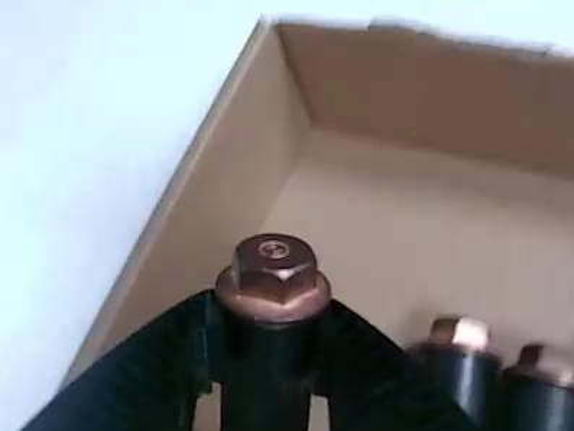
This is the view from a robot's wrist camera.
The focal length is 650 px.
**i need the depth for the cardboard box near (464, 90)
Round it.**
Approximately 18 cm.

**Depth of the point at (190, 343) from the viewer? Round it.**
Approximately 12 cm.

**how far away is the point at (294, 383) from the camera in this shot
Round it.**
Approximately 13 cm.

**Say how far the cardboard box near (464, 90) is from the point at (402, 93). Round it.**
Approximately 2 cm.

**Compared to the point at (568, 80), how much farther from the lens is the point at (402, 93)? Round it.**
Approximately 3 cm.

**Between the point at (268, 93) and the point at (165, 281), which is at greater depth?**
The point at (268, 93).

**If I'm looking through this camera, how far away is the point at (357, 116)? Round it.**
Approximately 20 cm.

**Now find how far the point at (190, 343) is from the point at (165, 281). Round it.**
Approximately 5 cm.

